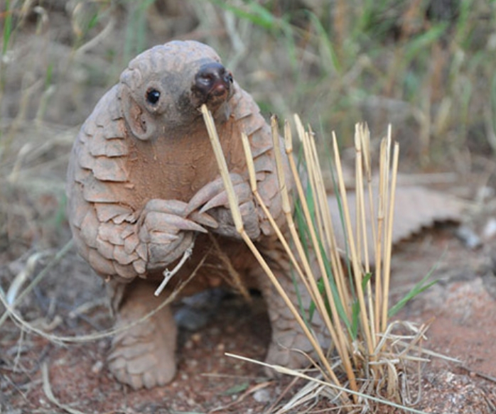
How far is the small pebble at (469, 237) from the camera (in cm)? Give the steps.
Edge pixels: (459, 226), (477, 246)
Real span: about 2.2 cm
Span in the image = sqrt((477 - 459)^2 + (246 - 226)^2) = 27 px
Focal length: about 2190 px
Distance from the camera = focal length * real span / span in the image = 2190 * 2.2 / 27 = 178.4 cm
